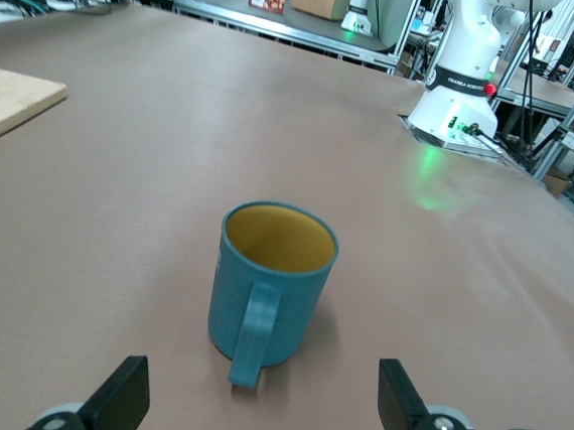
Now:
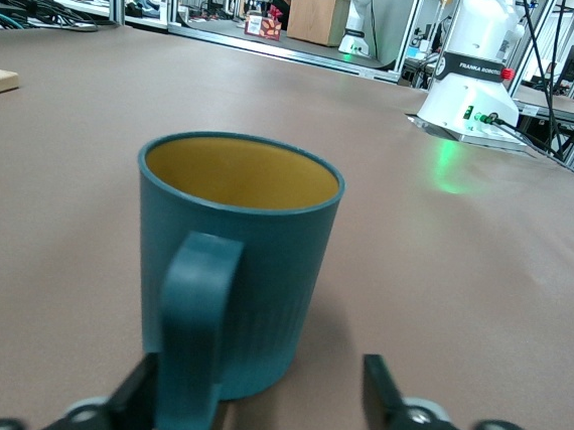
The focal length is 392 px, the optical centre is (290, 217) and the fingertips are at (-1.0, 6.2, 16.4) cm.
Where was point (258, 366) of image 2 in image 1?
[280, 348]
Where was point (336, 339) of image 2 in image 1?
[327, 330]
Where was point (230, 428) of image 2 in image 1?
[263, 381]
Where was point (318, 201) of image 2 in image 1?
[323, 263]
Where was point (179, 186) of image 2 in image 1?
[244, 250]
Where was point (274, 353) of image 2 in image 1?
[290, 342]
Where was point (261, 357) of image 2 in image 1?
[282, 344]
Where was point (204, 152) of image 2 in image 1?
[253, 214]
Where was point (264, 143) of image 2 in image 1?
[291, 209]
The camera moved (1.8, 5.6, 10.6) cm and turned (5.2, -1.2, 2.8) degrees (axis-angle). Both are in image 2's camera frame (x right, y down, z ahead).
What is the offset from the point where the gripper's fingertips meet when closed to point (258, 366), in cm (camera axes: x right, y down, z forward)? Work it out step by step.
Same point in image 1: (280, 348)
Lens distortion: small
Without the rotation = (280, 348) rotated by (-5.2, 1.2, -2.8) degrees = (296, 389)
Parallax in x = 296 - 258 = 38 px
Pixels from centre = 296 - 290 = 6 px
Depth = (focal length × move right - pixels from centre × move ahead) / parallax = (392 × 1.8 - 6 × 10.6) / 38 = (705.6 - 63.6) / 38 = 642 / 38 = 16.9 cm
Right of the camera = (x - centre x) × depth / focal length = (258 - 290) × 16.9 / 392 = -1.4 cm
Down from the camera = (y - centre y) × depth / focal length = (366 - 217) × 16.9 / 392 = 6.4 cm
Offset = (right, down, depth) - fingertips = (-1.4, 6.4, 16.9) - (-1.0, 6.2, 16.4) = (-0.4, 0.2, 0.5) cm
Between the fingers? yes
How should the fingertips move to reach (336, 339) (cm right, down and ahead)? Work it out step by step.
Same point in image 1: (327, 330)
Lens distortion: small
Without the rotation = (327, 330) rotated by (-5.2, 1.2, -2.8) degrees = (343, 368)
Parallax in y = 368 - 339 = 29 px
Pixels from centre = 368 - 217 = 151 px
Depth = (focal length × move down - pixels from centre × move ahead) / parallax = (392 × 5.6 - 151 × 10.6) / 29 = (2195.2 - 1600.6) / 29 = 594.6 / 29 = 20.5 cm
Right of the camera = (x - centre x) × depth / focal length = (336 - 290) × 20.5 / 392 = 2.4 cm
Down from the camera = (y - centre y) × depth / focal length = (339 - 217) × 20.5 / 392 = 6.4 cm
Offset = (right, down, depth) - fingertips = (2.4, 6.4, 20.5) - (-1.0, 6.2, 16.4) = (3.4, 0.2, 4.1) cm
Between the fingers? no
